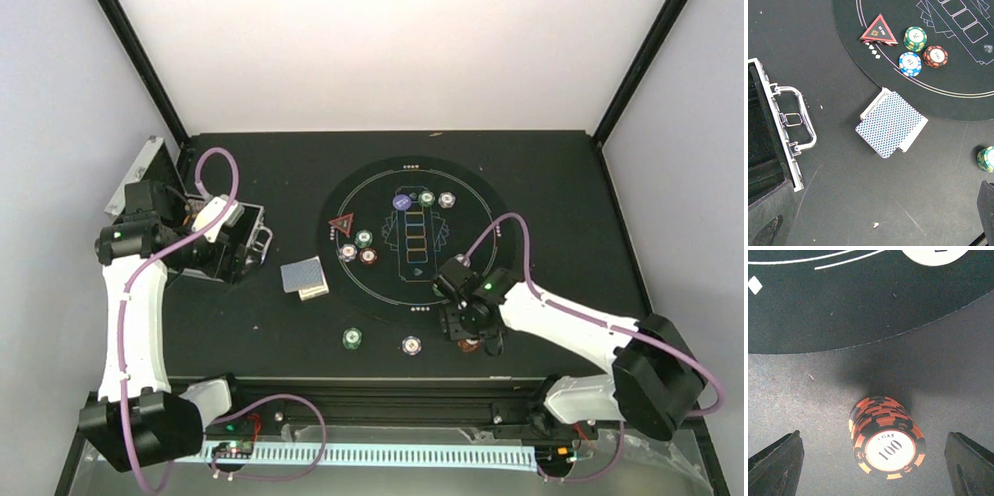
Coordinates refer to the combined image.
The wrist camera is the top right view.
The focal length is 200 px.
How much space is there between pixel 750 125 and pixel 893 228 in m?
0.265

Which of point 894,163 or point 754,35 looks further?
point 754,35

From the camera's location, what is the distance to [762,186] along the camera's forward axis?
0.294 metres

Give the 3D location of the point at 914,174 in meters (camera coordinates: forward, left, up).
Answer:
(0.318, -0.071, -0.083)

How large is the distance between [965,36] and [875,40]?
18.2 cm

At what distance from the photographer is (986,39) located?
0.387 metres

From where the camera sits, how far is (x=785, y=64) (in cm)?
34.6

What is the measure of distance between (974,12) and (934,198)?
1.244 feet

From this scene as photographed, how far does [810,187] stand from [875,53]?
0.813 feet

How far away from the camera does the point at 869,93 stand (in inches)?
13.59

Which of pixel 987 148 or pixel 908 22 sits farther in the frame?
pixel 908 22

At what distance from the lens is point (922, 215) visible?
305 millimetres

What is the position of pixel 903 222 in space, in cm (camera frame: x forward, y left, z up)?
(30.1, -5.0, -15.2)

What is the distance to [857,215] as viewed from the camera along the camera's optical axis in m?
0.299

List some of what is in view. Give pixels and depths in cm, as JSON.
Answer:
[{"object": "grey-blue card deck", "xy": [891, 123], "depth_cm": 29.7}, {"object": "open case", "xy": [752, 153], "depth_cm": 30.2}, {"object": "red triangle marker", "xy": [879, 31], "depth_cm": 36.1}]

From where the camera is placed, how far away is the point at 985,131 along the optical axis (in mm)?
344

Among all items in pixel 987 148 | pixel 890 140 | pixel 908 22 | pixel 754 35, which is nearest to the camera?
pixel 890 140

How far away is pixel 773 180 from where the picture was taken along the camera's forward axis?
29.6 cm
